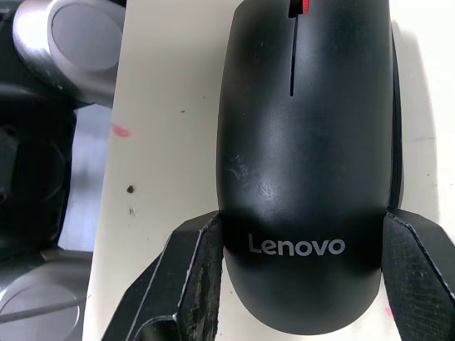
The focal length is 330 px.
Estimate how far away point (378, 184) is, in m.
0.092
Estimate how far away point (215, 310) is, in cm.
8.2
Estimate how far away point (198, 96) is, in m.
0.137
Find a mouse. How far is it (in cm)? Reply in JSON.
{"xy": [305, 121], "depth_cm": 8.9}
